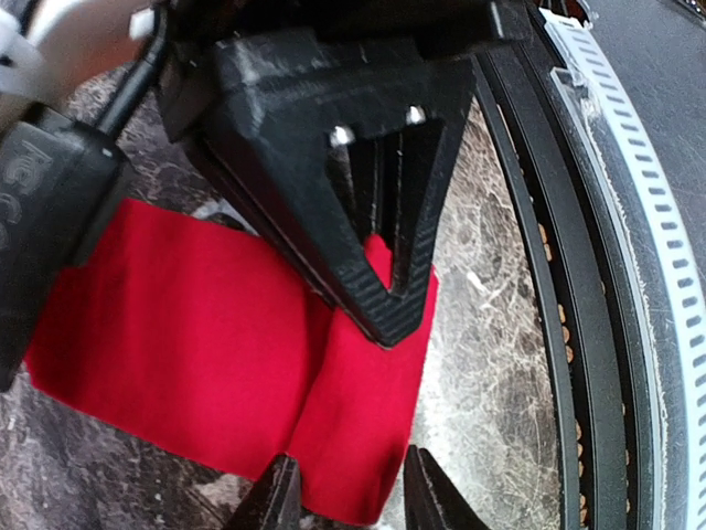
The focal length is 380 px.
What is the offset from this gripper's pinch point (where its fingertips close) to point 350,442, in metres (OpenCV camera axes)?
(0.000, -0.004, 0.006)

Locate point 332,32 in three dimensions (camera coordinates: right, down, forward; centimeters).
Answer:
(-0.2, -4.2, 6.0)

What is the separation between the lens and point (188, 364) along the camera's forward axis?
0.113 m

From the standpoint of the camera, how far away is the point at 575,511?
11.3 cm

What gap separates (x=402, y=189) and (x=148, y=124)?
119 millimetres

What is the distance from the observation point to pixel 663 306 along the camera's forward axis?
14.1cm

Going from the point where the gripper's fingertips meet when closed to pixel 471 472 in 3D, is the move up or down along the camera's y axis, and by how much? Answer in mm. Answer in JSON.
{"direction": "down", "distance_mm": 22}

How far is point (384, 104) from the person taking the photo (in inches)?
2.87

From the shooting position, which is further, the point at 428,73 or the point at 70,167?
the point at 428,73

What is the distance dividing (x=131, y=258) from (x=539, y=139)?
0.189 meters

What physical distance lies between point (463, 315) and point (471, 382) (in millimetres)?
25

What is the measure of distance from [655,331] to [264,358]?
175 mm

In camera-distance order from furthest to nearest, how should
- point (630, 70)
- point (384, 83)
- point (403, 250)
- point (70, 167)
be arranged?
point (630, 70) > point (403, 250) > point (384, 83) > point (70, 167)

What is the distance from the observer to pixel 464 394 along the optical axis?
125 millimetres

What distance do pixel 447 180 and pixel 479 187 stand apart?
6.4 centimetres

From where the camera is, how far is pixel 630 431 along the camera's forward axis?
127 millimetres

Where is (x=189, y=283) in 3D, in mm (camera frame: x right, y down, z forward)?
(-52, 6, 121)

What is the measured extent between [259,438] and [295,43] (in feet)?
0.357

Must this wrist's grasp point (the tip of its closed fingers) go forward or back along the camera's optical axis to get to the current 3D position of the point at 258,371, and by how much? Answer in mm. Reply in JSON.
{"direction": "forward", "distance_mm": 26}

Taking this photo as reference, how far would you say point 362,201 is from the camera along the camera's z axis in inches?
4.23

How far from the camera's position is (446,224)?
14.4 cm

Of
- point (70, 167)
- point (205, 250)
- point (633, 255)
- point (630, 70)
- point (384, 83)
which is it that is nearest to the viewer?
point (70, 167)

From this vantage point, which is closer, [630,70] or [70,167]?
[70,167]

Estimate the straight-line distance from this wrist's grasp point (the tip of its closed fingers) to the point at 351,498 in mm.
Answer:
14

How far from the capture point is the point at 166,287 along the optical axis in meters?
0.120

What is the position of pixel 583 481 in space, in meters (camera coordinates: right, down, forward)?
(0.101, 0.091, 0.120)
